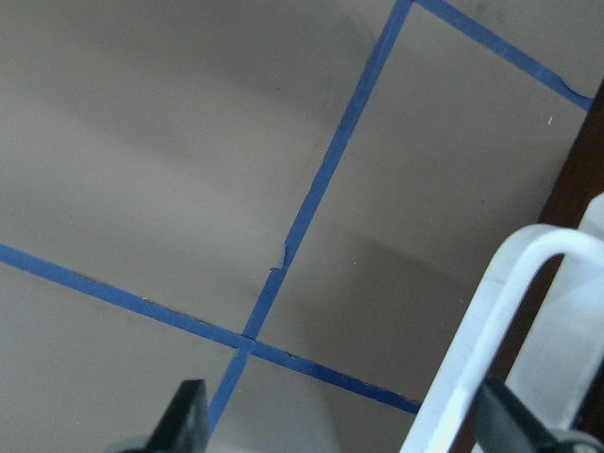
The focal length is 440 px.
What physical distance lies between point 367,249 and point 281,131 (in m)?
0.095

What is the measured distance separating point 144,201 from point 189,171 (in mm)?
32

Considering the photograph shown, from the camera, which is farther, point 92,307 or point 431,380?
point 431,380

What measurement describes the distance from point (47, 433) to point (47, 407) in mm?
18

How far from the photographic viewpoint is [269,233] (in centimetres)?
27.6

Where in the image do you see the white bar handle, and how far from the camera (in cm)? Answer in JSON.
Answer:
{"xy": [490, 321], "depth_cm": 15.1}

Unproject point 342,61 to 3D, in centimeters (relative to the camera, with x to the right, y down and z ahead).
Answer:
(2.1, -9.9, 26.7)

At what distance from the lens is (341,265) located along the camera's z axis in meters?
0.288

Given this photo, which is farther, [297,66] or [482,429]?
[297,66]

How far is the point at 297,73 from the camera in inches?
10.38

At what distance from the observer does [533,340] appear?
18.9 cm

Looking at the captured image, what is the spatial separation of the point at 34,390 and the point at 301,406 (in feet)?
0.551

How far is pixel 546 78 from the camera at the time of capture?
0.293 metres

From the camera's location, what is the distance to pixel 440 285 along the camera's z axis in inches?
11.92

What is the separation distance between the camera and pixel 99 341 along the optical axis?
0.268 m

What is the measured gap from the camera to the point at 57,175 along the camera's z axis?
24.9cm

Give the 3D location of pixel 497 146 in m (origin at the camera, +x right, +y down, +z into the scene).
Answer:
(0.128, -0.052, 0.294)

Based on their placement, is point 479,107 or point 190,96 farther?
point 479,107
